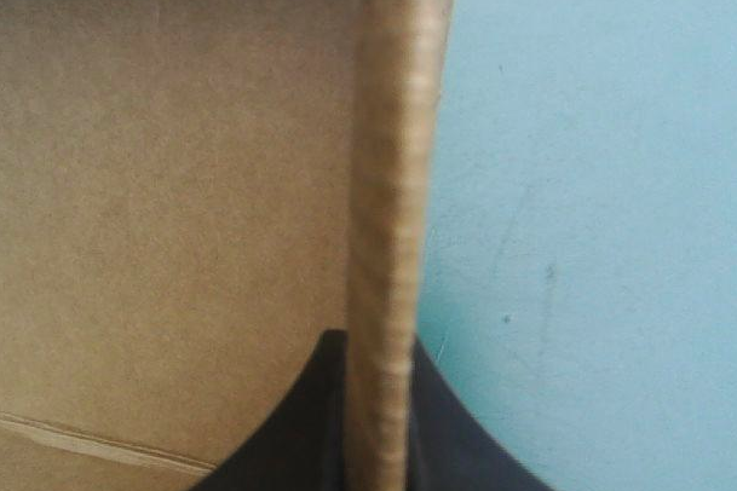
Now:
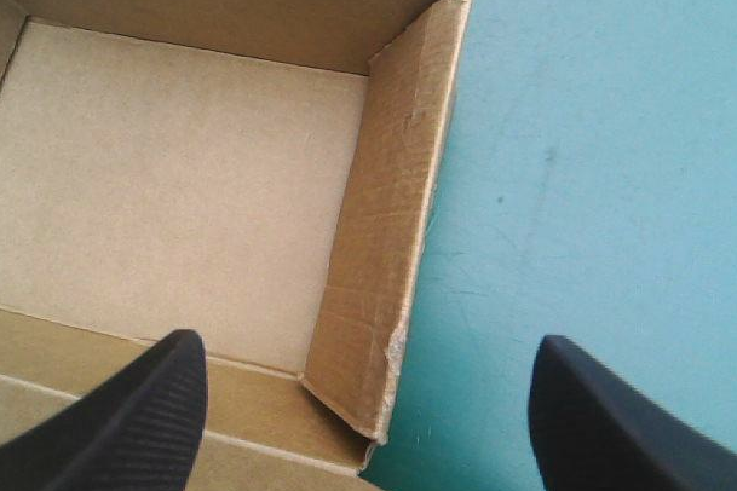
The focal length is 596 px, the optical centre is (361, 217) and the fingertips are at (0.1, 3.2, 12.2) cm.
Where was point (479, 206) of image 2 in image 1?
[488, 327]
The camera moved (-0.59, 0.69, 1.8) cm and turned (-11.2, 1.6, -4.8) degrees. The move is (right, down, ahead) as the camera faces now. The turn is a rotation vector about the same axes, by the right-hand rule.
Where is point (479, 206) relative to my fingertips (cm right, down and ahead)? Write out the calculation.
Match in image 1: (488, 327)
Lens distortion: small, but the point shifts too little to triangulate reliably
Depth ≈ 33.1 cm
Right of the camera = (x − centre x) × depth ÷ focal length = (479 − 361) × 33.1 ÷ 596 = 6.6 cm
Down from the camera = (y − centre y) × depth ÷ focal length = (206 − 217) × 33.1 ÷ 596 = -0.6 cm
Offset = (right, down, depth) − fingertips = (6.6, -0.6, 33.1) − (0.1, 3.2, 12.2) = (6.5, -3.8, 20.9) cm
Would closing now pinch that exact spot? no
